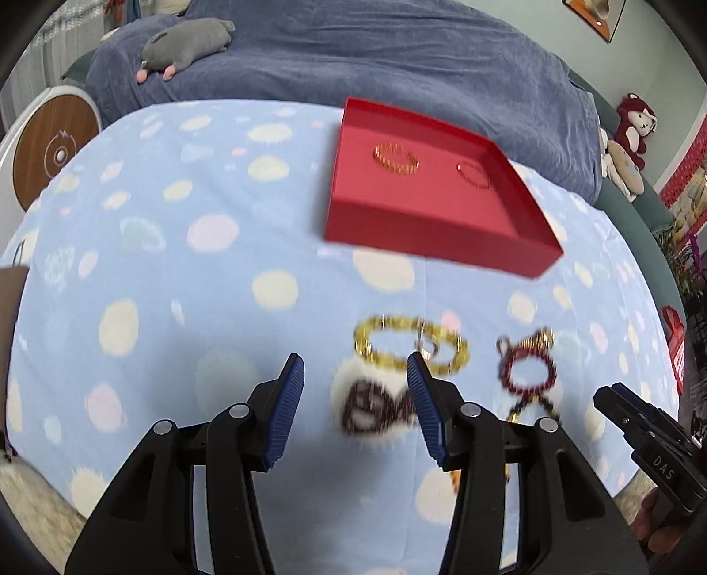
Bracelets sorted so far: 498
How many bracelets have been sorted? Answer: So far, 498 bracelets have been sorted.
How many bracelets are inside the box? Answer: There are two bracelets inside the box.
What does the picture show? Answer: A gripper reaches over a table with a spotted cloth, where beaded bracelets lie near an open box, with a covered sofa behind.
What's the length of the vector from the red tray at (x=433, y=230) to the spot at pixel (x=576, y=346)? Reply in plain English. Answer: About 21.5 cm.
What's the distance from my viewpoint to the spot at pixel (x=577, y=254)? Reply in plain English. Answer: 32.2 cm, roughly.
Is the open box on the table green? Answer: No, the open box on the table is red.
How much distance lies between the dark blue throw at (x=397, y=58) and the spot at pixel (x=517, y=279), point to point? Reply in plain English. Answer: The distance is about 108.6 cm.
